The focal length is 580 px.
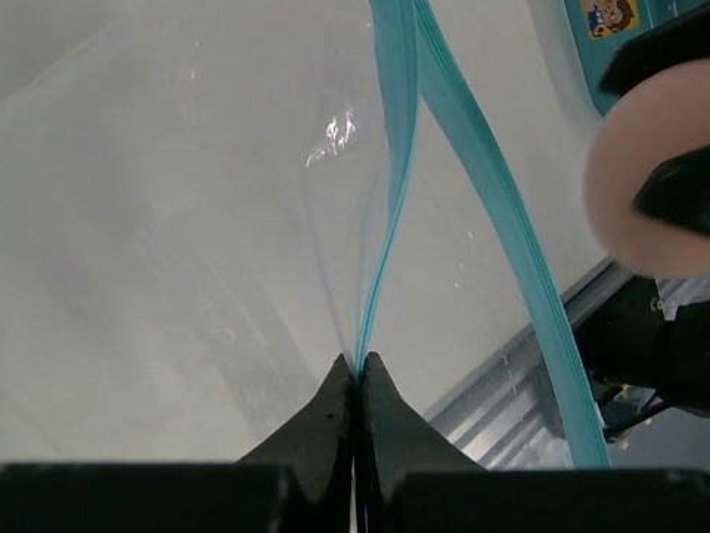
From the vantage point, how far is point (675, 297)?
612 mm

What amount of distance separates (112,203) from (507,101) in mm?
316

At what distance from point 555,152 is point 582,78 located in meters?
0.079

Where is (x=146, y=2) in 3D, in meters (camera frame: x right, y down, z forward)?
(-0.111, -0.141, 0.315)

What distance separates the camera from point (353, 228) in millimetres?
390

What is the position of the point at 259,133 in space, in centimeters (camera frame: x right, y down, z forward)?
(-5.7, -7.9, 35.1)

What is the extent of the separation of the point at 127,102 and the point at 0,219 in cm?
8.7

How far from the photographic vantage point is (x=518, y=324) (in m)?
0.483

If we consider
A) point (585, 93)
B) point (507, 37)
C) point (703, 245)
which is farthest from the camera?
point (585, 93)

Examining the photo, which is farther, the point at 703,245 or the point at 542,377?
the point at 542,377

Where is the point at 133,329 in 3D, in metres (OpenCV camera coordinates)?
(-0.120, 0.035, 0.312)

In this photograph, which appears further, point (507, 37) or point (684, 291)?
point (684, 291)

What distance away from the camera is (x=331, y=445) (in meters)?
0.087

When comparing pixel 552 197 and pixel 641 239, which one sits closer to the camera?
pixel 641 239

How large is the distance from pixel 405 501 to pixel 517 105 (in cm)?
48.3

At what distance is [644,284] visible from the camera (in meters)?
0.569

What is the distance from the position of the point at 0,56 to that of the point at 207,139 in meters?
0.104

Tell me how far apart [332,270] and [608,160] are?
254 millimetres

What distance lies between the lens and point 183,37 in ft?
1.070

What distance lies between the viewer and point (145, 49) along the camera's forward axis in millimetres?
315

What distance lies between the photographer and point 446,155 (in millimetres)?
435

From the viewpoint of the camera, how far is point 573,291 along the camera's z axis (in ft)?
1.723

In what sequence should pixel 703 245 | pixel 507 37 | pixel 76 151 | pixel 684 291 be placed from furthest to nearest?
pixel 684 291, pixel 507 37, pixel 76 151, pixel 703 245
